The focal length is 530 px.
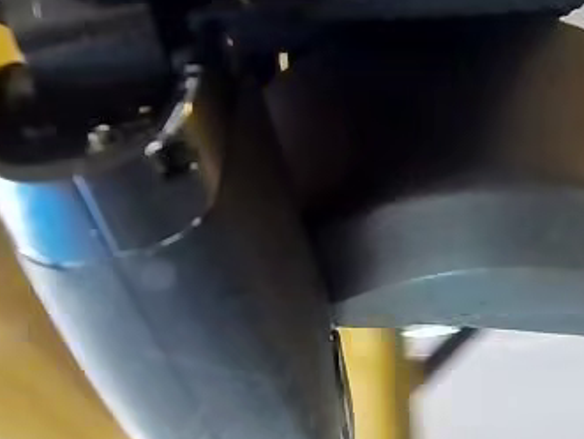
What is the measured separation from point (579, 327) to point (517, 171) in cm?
4.1

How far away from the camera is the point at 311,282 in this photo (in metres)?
0.088

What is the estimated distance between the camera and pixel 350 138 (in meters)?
0.089

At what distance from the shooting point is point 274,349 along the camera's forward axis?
0.278 feet

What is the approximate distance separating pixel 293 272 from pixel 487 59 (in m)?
0.049

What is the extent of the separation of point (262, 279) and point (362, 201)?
0.82 inches

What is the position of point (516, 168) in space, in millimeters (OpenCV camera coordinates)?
(37, -9, 84)

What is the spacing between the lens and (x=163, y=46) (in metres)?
0.063

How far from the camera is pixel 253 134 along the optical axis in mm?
75

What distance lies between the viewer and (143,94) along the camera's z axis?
6.4cm

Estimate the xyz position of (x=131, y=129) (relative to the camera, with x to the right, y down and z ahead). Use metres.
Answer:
(-0.018, -0.011, 0.062)

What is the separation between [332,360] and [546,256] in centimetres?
4.2

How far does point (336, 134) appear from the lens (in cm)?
9.0

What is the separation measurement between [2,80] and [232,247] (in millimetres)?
36

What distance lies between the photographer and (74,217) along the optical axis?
6.5cm

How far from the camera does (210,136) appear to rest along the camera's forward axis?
0.066 metres

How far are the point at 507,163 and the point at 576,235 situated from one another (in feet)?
0.061

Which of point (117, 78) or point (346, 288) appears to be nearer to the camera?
point (117, 78)

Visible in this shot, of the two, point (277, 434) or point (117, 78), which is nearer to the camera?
point (117, 78)

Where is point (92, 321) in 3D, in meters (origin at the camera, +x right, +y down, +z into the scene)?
(-0.028, 0.014, 0.078)

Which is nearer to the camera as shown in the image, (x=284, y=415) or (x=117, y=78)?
(x=117, y=78)
